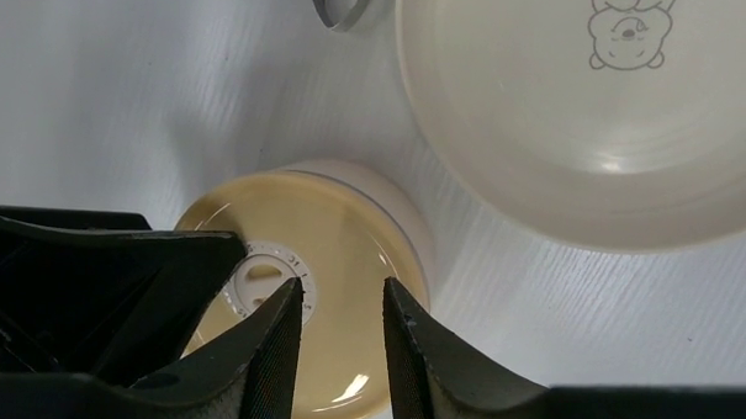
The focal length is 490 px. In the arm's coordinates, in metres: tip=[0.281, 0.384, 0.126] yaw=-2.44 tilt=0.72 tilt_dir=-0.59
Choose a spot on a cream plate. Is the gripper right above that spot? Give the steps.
Cream plate: at (571, 49)
Going straight down, the gripper lands at: (363, 254)
Offset right in the image ≈ 0.081 m
Offset up in the image ≈ 0.083 m
Image right, in the arm's axes = (cos(yaw), sin(yaw)) = (cos(-2.44), sin(-2.44)) = (-0.764, -0.645)
Image up, in the arm's axes = (-sin(yaw), cos(yaw)) = (0.645, -0.764)
Move = offset right * image right + offset up * image up = 0.081 * (-0.764, -0.645) + 0.083 * (0.645, -0.764) = (-0.008, -0.116) m
Goal = tip + move = (0.281, 0.384) + (-0.008, -0.116) = (0.273, 0.268) m
Length of the move = sqrt((-0.008)^2 + (-0.116)^2) = 0.116 m
Lined up (within 0.02 m)? 0.116 >= 0.02, so no
